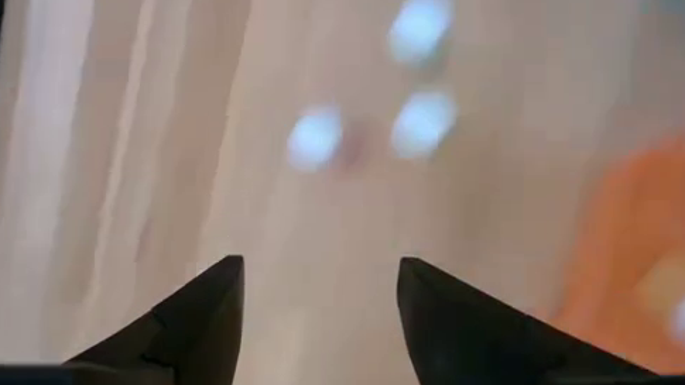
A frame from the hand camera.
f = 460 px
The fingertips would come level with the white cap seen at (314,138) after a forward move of 15.8 cm.
